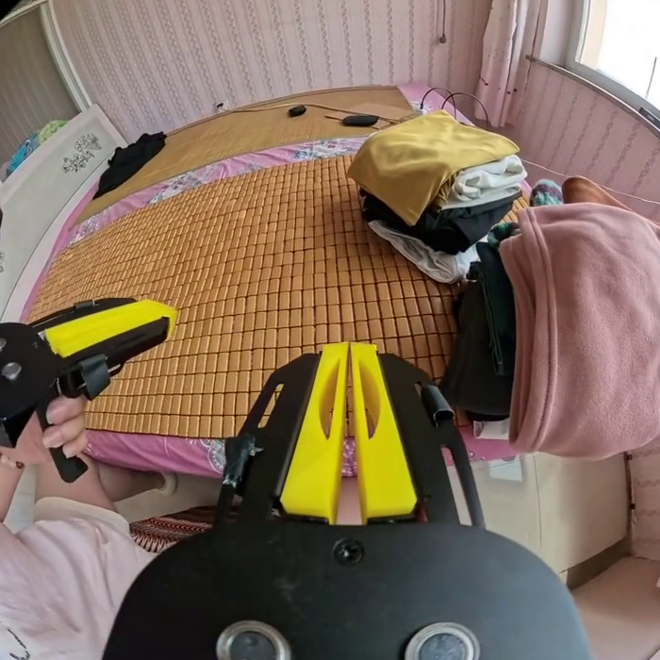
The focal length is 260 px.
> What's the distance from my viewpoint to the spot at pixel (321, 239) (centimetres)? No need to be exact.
Approximately 61 centimetres.
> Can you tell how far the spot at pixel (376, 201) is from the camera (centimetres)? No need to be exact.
Around 56 centimetres.
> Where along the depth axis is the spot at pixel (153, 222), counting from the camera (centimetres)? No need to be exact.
81 centimetres or so.
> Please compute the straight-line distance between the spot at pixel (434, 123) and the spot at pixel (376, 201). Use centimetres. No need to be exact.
Best guess: 24 centimetres.
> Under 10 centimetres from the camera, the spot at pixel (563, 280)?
no
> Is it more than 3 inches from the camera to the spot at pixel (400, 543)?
no
